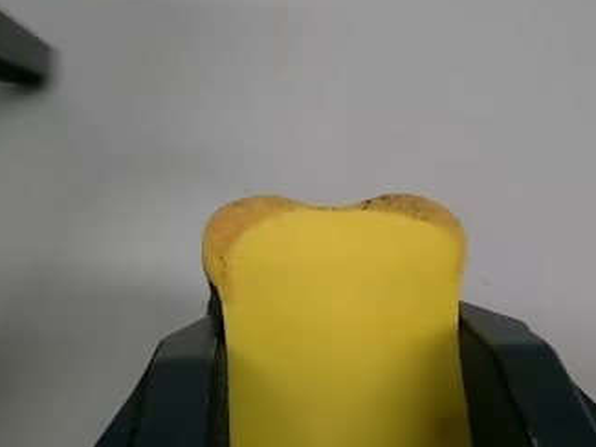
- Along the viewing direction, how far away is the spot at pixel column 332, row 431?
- 8.0 centimeters
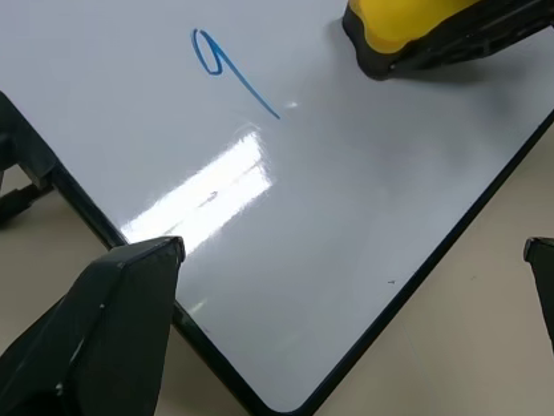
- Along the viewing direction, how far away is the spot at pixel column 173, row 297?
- 10.0 centimeters
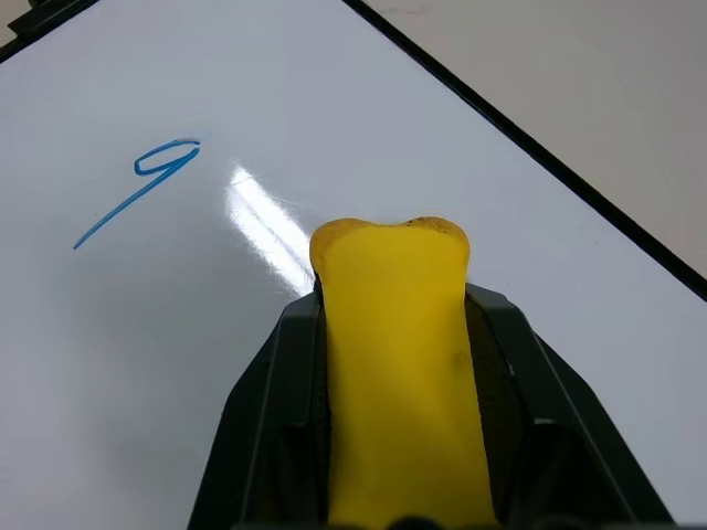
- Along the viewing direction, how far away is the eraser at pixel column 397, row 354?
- 8.3 centimeters
